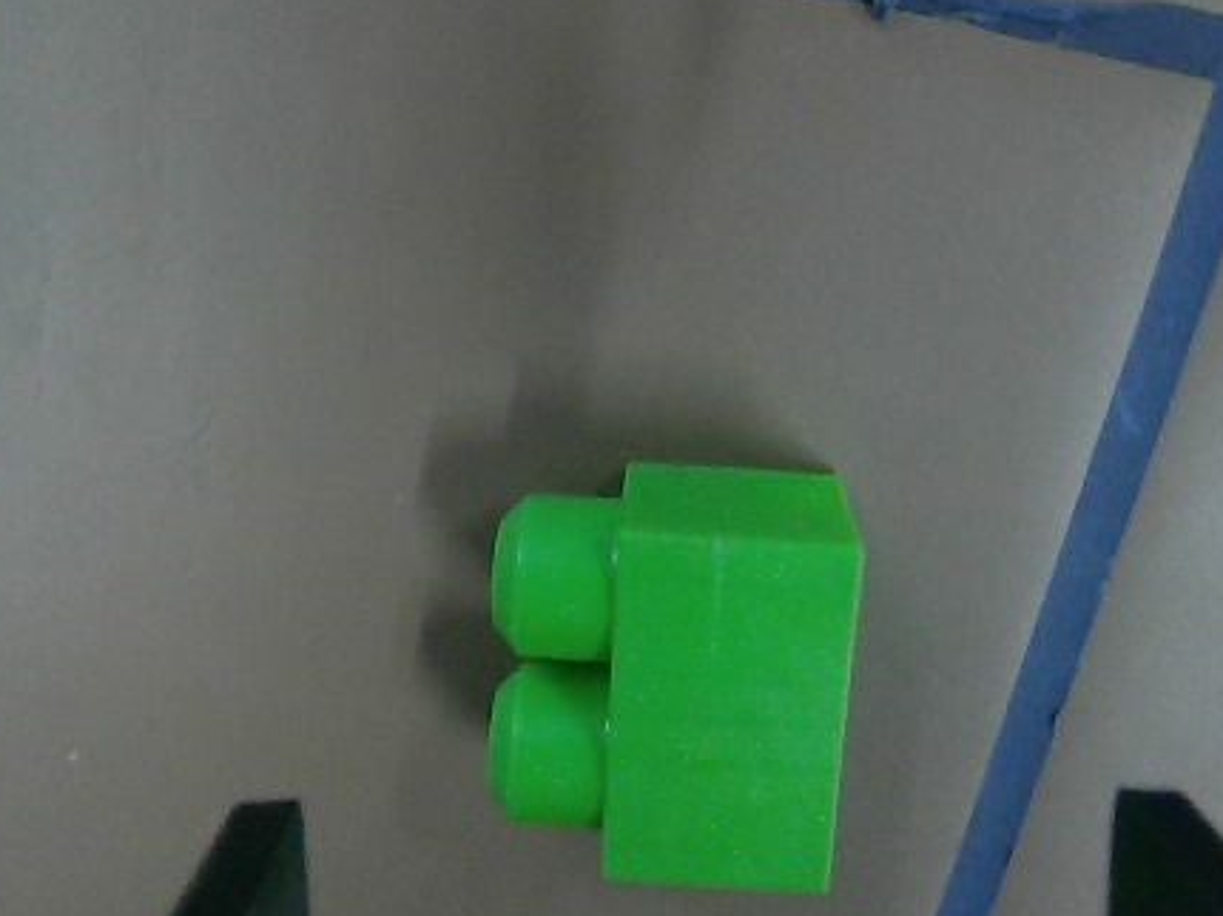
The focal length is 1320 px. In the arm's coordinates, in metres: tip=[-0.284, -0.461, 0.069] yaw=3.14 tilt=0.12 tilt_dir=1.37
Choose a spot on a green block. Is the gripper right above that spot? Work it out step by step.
Green block: pixel (698, 712)
Where the gripper would land: (689, 670)
Offset right in the image ≈ 0.002 m
Offset up in the image ≈ -0.007 m
Image right, in the arm's axes = (cos(yaw), sin(yaw)) = (cos(3.14), sin(3.14)) = (-1.000, 0.002)
Image up, in the arm's axes = (-sin(yaw), cos(yaw)) = (-0.002, -1.000)
Move = offset right × image right + offset up × image up = 0.002 × (-1.000, 0.002) + (-0.007) × (-0.002, -1.000) = (-0.002, 0.007) m
Target = tip + move = (-0.284, -0.461) + (-0.002, 0.007) = (-0.286, -0.454) m
Distance to move = √((-0.002)² + 0.007²) = 0.007 m
Lined up (within 0.02 m)? 0.007 < 0.02, so yes
